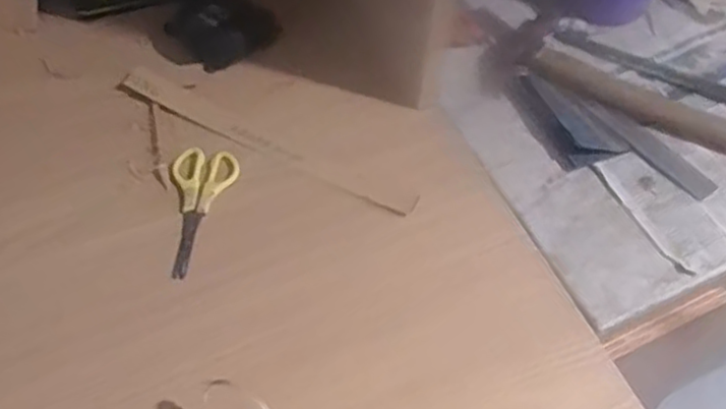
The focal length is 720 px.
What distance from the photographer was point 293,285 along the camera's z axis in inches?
23.45

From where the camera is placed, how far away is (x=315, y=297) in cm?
59.1

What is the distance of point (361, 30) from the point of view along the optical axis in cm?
71.0

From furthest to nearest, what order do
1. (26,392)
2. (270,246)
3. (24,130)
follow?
(24,130), (270,246), (26,392)

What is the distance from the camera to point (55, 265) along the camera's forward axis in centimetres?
59.9

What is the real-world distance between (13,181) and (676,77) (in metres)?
0.637

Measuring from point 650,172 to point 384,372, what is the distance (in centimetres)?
30.3

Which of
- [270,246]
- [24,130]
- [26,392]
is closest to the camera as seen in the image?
[26,392]

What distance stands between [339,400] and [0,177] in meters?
0.370

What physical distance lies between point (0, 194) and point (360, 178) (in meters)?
0.322

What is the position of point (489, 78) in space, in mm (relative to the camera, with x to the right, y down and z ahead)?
(125, -124, 715)

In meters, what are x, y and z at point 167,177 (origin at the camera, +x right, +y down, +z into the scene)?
(-0.173, -0.024, 0.638)

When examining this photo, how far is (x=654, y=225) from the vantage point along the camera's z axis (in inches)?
24.64

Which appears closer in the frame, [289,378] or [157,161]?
[289,378]

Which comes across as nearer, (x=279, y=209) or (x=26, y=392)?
(x=26, y=392)

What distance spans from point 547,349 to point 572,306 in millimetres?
43

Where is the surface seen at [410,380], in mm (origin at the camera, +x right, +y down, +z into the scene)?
(37, 136, 560)

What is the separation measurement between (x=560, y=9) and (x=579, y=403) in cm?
41.1

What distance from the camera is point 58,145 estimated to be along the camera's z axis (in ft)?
2.193

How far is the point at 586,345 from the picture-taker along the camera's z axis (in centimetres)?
56.8

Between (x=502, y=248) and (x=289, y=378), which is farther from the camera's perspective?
(x=502, y=248)

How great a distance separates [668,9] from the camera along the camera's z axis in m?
0.766

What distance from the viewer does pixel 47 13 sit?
0.743 metres
